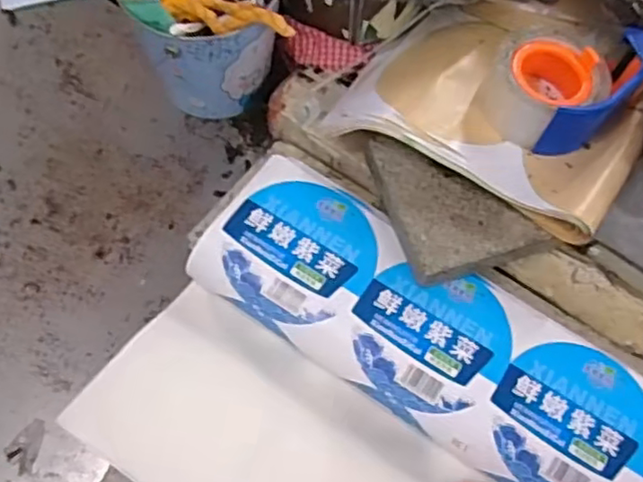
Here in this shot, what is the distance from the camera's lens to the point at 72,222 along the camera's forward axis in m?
0.655

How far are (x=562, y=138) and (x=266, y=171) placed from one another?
0.885 ft

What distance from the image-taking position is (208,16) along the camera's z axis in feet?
2.066

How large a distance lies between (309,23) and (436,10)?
13.1cm

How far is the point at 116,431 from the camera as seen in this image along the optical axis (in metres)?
0.538

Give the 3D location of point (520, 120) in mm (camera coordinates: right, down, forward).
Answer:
(179, -106, 589)

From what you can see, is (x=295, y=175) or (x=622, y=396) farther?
(x=295, y=175)

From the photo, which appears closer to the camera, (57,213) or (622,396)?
(622,396)

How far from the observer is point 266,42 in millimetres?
651

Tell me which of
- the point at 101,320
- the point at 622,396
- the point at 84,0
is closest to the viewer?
the point at 622,396

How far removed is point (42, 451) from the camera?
1.805ft

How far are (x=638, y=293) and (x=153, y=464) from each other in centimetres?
45.9

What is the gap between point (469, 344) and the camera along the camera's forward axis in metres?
0.549

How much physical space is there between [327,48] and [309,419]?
0.378 meters

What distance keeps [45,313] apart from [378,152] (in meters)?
0.346

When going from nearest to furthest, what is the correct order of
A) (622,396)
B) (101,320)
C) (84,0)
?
1. (622,396)
2. (101,320)
3. (84,0)

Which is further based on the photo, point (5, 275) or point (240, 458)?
point (5, 275)

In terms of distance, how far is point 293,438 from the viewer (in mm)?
562

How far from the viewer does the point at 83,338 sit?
0.598 metres

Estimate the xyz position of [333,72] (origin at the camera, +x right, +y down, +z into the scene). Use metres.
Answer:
(0.013, -0.170, 0.681)

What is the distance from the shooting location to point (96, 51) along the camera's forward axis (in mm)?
754

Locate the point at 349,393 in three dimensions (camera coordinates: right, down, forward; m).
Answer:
(0.026, 0.140, 0.578)

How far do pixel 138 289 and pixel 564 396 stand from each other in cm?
39.8
